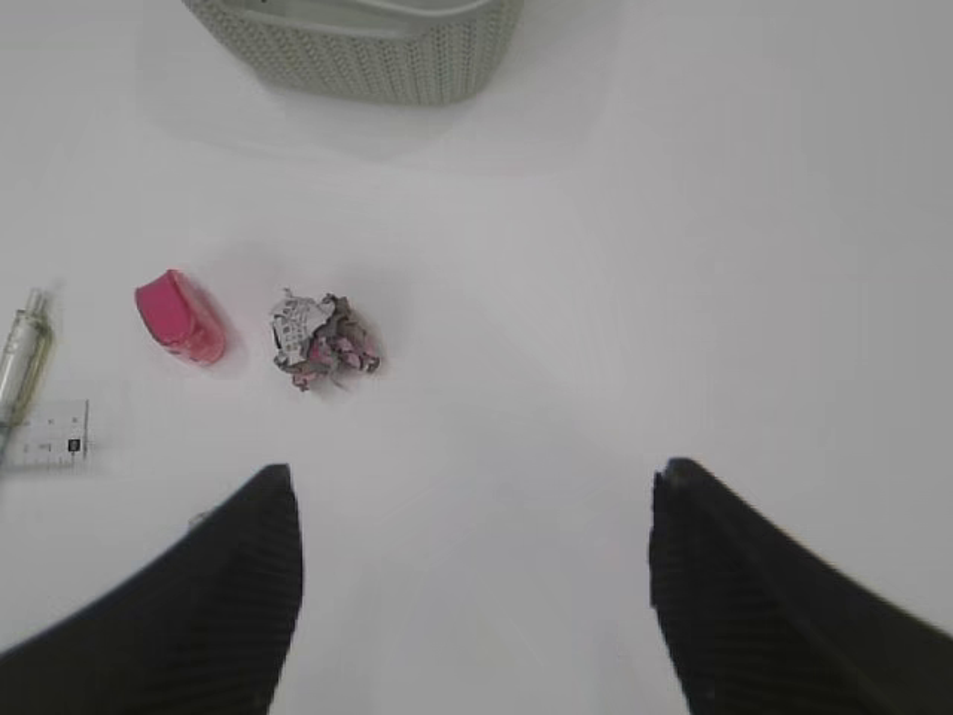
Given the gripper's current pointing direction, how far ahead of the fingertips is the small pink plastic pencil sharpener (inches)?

About 6.7 in.

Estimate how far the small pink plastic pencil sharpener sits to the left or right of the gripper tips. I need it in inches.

4.5 in left.

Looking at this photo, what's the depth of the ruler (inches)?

About 12.1 in.

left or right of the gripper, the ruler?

Left.

